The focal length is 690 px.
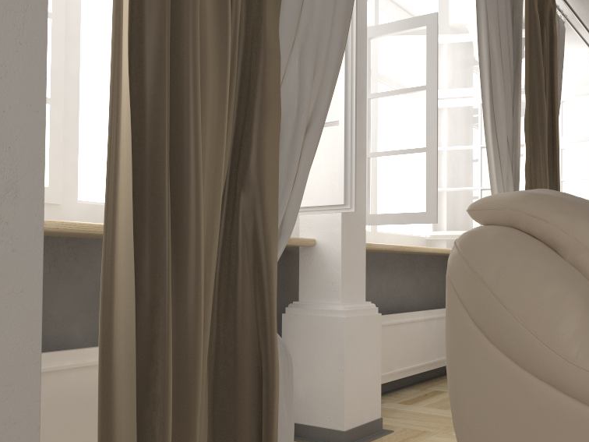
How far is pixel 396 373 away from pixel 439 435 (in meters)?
0.85

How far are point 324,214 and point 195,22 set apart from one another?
147 centimetres

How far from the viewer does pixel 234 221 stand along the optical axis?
1603 mm

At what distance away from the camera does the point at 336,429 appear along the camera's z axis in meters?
2.63

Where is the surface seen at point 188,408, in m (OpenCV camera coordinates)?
(-0.20, 0.36, 1.32)

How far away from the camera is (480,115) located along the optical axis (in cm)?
446

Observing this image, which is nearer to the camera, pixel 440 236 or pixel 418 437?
pixel 418 437

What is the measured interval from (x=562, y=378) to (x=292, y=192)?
2.62 ft

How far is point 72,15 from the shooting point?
2281mm

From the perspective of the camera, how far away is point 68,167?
2.24m

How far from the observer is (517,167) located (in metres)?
3.52

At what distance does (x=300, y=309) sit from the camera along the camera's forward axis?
2774mm

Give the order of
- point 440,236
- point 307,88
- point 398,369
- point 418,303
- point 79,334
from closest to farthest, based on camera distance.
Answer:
point 307,88 < point 79,334 < point 398,369 < point 418,303 < point 440,236

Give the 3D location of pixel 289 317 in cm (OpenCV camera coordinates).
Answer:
(-2, 39, 279)

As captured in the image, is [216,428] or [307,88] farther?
[307,88]

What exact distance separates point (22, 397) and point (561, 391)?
3.67 ft

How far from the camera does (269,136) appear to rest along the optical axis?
5.38ft

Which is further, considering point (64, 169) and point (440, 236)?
point (440, 236)

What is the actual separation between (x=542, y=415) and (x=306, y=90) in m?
1.00

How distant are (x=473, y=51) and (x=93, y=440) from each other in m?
4.03

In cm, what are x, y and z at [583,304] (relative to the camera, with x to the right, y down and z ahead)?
(64, 18, 153)

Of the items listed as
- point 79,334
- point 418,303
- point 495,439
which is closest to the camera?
point 495,439

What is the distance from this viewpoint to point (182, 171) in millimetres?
1365
